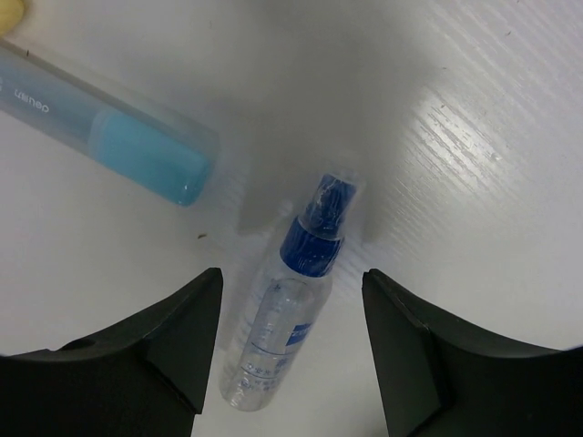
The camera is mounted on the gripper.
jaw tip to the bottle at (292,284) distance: 1.1 centimetres
